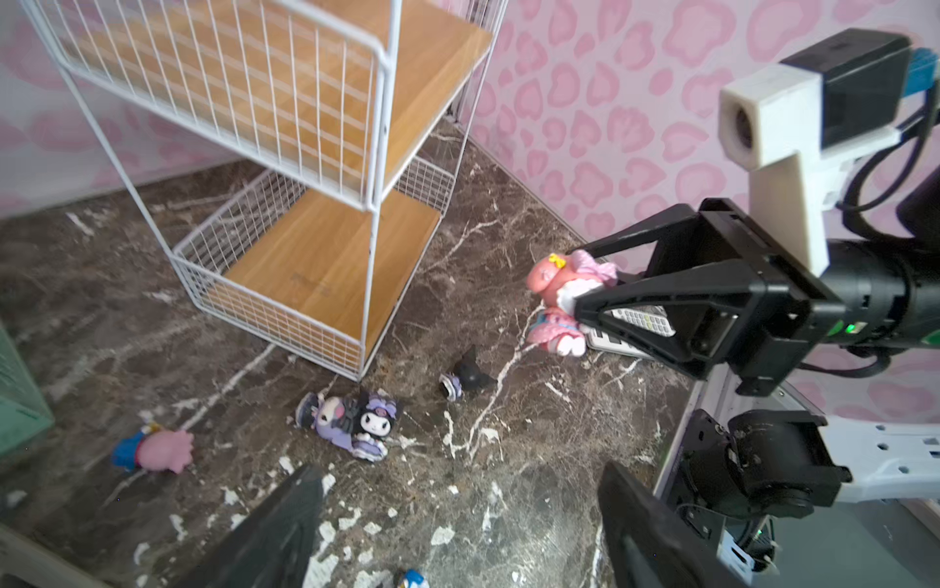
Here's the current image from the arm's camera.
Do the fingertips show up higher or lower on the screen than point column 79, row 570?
higher
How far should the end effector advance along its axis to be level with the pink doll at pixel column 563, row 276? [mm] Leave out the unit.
115
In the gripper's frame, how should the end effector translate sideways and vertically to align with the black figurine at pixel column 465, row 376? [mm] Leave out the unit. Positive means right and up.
7, -169
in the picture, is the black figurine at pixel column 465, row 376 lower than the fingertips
no
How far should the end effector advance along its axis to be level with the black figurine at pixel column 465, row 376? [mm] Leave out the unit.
241
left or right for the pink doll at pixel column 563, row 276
right
